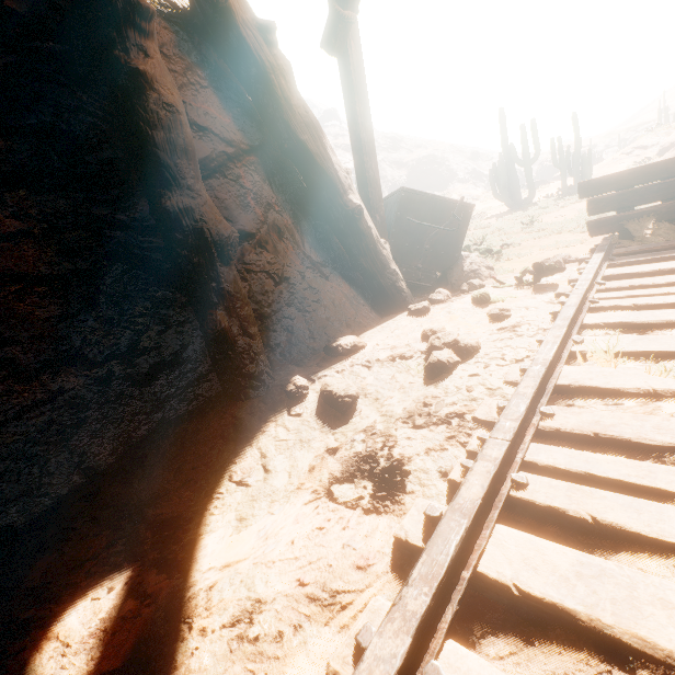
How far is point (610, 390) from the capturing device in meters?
1.69

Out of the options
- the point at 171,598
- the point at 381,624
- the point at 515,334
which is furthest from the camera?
the point at 515,334

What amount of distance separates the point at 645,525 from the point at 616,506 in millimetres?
85

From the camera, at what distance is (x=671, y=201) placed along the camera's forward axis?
3651 millimetres

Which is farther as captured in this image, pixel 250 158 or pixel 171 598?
pixel 250 158

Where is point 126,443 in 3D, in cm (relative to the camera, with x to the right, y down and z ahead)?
(-143, 72, 237)

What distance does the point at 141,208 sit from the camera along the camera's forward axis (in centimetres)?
239

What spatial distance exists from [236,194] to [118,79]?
3.18 feet

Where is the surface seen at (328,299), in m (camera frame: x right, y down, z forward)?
(-0.09, -0.35, 3.27)

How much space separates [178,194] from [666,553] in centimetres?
270

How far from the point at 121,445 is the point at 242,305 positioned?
124cm

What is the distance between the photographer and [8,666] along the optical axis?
121 cm

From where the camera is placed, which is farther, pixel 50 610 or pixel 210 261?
pixel 210 261

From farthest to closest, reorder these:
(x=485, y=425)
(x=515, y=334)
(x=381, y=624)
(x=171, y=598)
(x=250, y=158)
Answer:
(x=250, y=158) > (x=515, y=334) > (x=485, y=425) > (x=171, y=598) > (x=381, y=624)

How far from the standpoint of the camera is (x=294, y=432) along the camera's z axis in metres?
2.24

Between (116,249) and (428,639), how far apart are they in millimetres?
2624

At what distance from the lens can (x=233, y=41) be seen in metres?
2.55

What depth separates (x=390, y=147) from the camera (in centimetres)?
5755

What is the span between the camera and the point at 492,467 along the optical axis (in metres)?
1.32

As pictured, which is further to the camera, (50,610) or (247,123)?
(247,123)

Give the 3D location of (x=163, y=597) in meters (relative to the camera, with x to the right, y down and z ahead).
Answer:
(-0.68, 1.02, 1.37)

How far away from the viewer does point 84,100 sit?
6.91 feet

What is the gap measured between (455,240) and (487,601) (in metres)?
4.34
